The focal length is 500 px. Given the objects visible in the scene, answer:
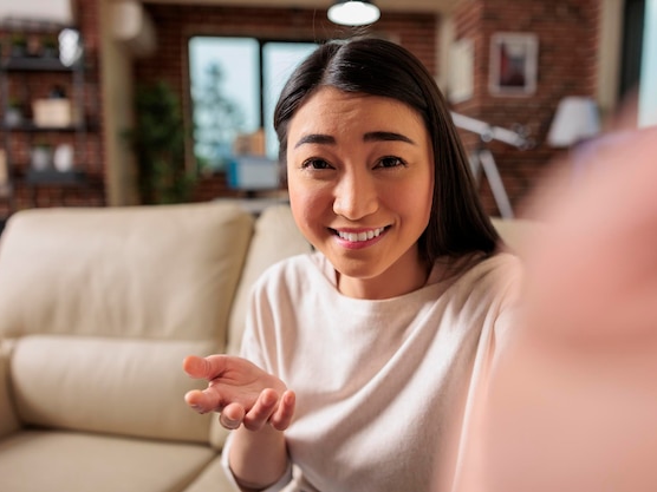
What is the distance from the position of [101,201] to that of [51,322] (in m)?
3.78

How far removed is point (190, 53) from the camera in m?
5.84

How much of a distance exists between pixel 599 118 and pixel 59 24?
4713 millimetres

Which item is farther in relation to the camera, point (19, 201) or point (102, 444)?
point (19, 201)

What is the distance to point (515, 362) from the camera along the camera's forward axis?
380 millimetres

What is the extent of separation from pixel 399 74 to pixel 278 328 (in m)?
0.45

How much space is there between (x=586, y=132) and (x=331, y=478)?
395 centimetres

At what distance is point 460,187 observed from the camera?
72cm

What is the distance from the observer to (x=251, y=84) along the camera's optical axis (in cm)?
593

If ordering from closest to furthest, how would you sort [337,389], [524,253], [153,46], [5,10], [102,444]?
1. [524,253]
2. [337,389]
3. [102,444]
4. [5,10]
5. [153,46]

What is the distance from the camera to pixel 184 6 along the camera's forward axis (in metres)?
5.74

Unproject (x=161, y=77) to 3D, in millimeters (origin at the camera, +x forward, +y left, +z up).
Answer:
(5780, 1895, 1918)

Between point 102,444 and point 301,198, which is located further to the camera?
point 102,444

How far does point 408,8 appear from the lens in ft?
18.3

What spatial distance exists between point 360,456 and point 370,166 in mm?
434

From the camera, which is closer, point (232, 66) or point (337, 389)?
point (337, 389)

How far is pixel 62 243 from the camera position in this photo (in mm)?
1469

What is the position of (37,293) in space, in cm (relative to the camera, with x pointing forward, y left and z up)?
(144, 82, -13)

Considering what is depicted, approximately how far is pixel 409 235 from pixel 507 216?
381cm

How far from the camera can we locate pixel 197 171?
552 centimetres

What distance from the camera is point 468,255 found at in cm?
78

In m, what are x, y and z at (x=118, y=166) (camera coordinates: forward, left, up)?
(5.05, 2.07, 0.78)

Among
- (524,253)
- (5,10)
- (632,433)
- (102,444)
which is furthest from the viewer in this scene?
(5,10)
